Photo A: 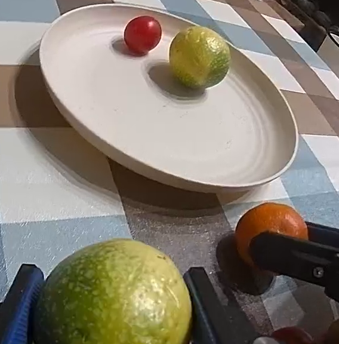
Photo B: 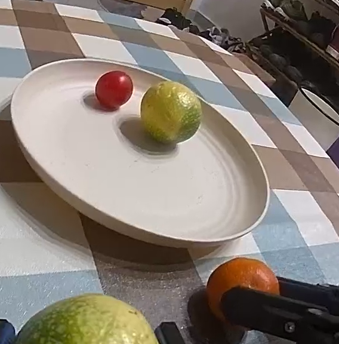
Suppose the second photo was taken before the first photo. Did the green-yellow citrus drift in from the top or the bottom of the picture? The bottom
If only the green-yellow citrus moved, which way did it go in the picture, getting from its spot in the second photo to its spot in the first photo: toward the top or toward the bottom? Toward the top
